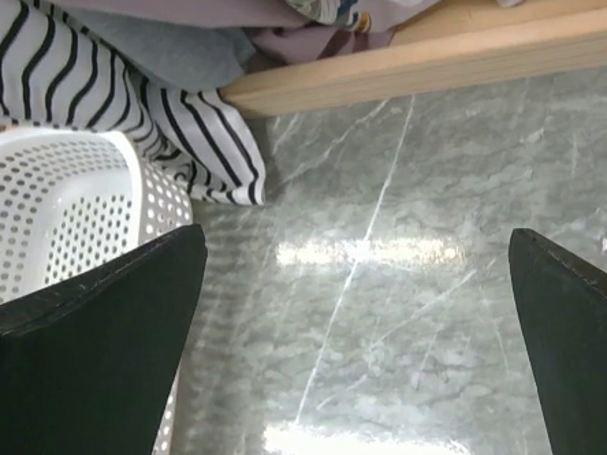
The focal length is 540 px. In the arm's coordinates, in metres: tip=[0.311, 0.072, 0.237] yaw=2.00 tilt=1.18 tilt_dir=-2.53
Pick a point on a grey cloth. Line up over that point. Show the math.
Grey cloth: at (196, 59)
Going straight down, the gripper lands at: (513, 283)
Error right in the image ≈ -0.183 m
Error up in the image ≈ 0.150 m
Image right, in the arm's axes = (cos(yaw), sin(yaw)) = (cos(2.00), sin(2.00)) = (-0.416, 0.909)
Image up, in the arm's axes = (-sin(yaw), cos(yaw)) = (-0.909, -0.416)
Move = error right × image right + error up × image up = -0.183 × (-0.416, 0.909) + 0.150 × (-0.909, -0.416) = (-0.060, -0.229) m
Target = tip + move = (0.311, 0.072) + (-0.060, -0.229) = (0.251, -0.157) m
Distance to move = √((-0.060)² + (-0.229)²) = 0.237 m
Lined up to begin with (within 0.02 m)? 0.237 ≥ 0.02, so no
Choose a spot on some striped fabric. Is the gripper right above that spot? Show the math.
Striped fabric: at (8, 59)
Going straight down, the gripper lands at: (513, 283)
Error right in the image ≈ -0.213 m
Error up in the image ≈ 0.109 m
Image right, in the arm's axes = (cos(yaw), sin(yaw)) = (cos(2.00), sin(2.00)) = (-0.416, 0.909)
Image up, in the arm's axes = (-sin(yaw), cos(yaw)) = (-0.909, -0.416)
Move = error right × image right + error up × image up = -0.213 × (-0.416, 0.909) + 0.109 × (-0.909, -0.416) = (-0.010, -0.239) m
Target = tip + move = (0.311, 0.072) + (-0.010, -0.239) = (0.301, -0.167) m
Distance to move = √((-0.010)² + (-0.239)²) = 0.239 m
Lined up (within 0.02 m)? 0.239 ≥ 0.02, so no
